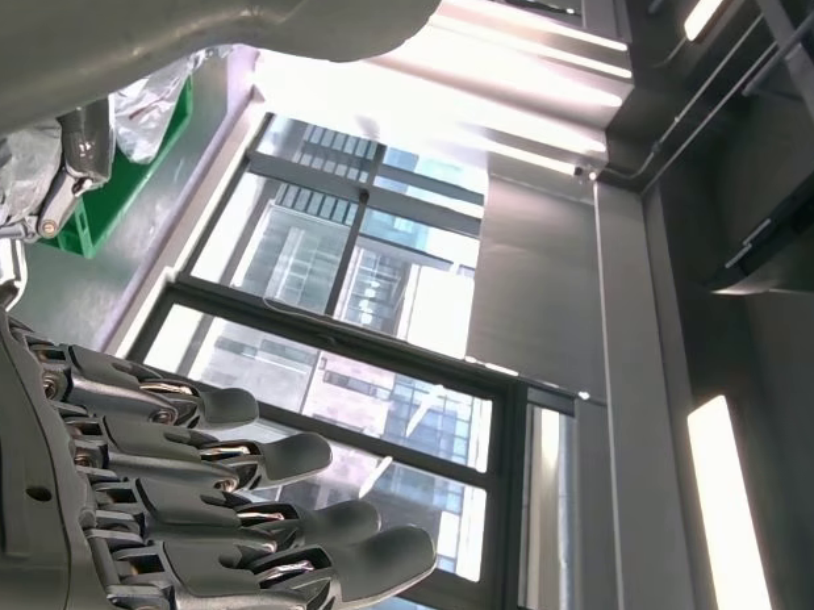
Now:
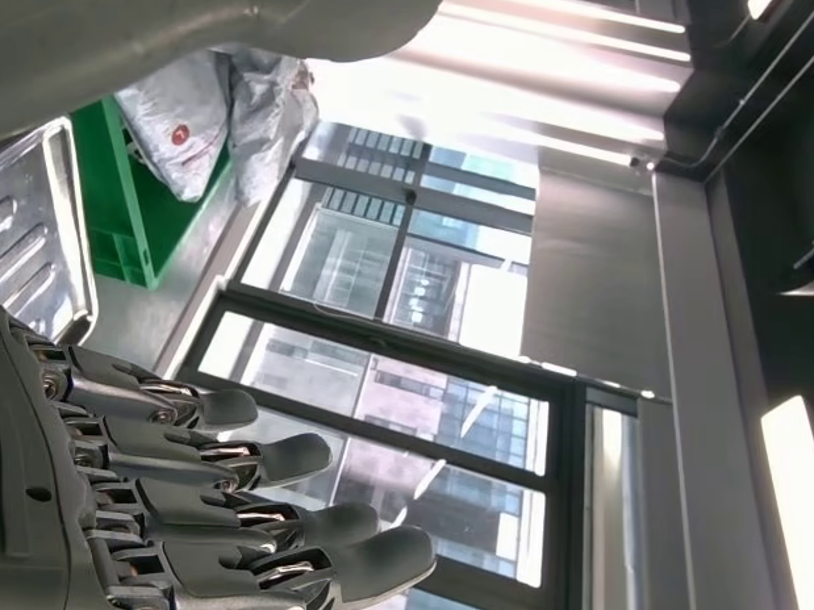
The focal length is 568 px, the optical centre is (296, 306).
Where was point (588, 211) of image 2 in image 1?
[533, 217]
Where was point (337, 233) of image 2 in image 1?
[290, 231]
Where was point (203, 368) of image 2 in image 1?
[148, 361]
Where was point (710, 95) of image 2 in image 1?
[648, 111]
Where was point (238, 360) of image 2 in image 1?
[186, 355]
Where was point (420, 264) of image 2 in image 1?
[371, 266]
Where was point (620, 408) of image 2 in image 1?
[558, 408]
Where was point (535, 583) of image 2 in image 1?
[475, 578]
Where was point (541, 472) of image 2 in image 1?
[482, 470]
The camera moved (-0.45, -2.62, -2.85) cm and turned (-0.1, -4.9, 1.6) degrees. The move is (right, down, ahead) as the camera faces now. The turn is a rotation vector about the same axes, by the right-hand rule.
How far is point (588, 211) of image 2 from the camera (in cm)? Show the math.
Match in image 1: (533, 217)
Lens distortion: small
With the camera's turn undone = (533, 217) rotated by (0.1, 4.9, -1.6) degrees = (590, 205)
Shift in y = 205 − 211 = -6 px, too small to triangulate
Depth ≈ 343.0 cm
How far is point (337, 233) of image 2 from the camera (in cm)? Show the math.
Match in image 1: (290, 231)
Lens distortion: small
With the camera's turn undone = (290, 231) rotated by (0.1, 4.9, -1.6) degrees = (337, 229)
Shift in y = 229 − 233 = -4 px, too small to triangulate
Depth ≈ 369.6 cm
